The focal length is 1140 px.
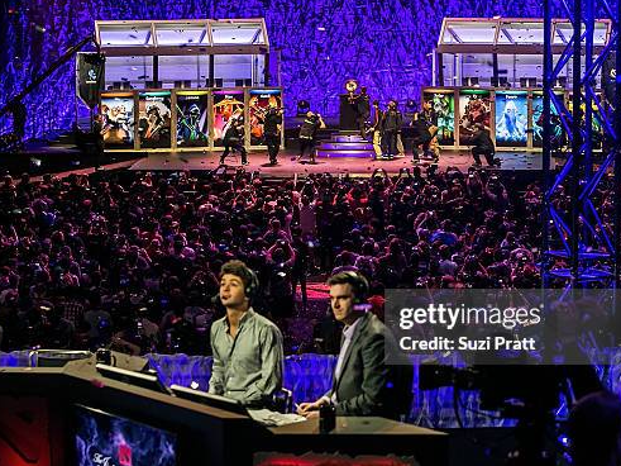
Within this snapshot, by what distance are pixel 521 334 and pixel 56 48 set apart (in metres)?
22.6

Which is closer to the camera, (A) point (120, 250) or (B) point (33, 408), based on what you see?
(B) point (33, 408)

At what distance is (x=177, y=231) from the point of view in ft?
49.3

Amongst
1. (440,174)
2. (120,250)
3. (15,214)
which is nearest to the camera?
(120,250)

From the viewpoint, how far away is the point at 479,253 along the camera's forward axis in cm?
1355

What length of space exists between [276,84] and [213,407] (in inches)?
944

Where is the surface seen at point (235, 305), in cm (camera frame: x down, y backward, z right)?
(43, -669, -44)

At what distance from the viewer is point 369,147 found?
2534 centimetres

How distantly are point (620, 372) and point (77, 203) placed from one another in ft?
36.2

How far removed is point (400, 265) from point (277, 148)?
1110 cm

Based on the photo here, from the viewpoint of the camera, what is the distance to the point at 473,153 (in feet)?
73.8

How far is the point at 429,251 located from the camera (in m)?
13.3

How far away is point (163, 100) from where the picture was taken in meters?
25.4

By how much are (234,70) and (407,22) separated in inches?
206

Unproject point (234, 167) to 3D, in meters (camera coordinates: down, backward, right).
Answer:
(-1.27, -22.34, -1.49)

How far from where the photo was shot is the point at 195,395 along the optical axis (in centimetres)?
584

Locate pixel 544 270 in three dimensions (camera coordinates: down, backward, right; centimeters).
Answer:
(33, -1015, 208)

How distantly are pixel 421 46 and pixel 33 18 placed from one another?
33.7 feet

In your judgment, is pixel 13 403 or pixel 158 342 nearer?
pixel 13 403

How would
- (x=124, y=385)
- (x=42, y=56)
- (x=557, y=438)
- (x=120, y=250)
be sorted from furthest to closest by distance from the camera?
(x=42, y=56) > (x=120, y=250) > (x=557, y=438) > (x=124, y=385)

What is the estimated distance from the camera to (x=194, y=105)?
2539cm

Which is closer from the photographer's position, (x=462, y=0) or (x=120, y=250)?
(x=120, y=250)

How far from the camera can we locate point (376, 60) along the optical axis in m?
30.5
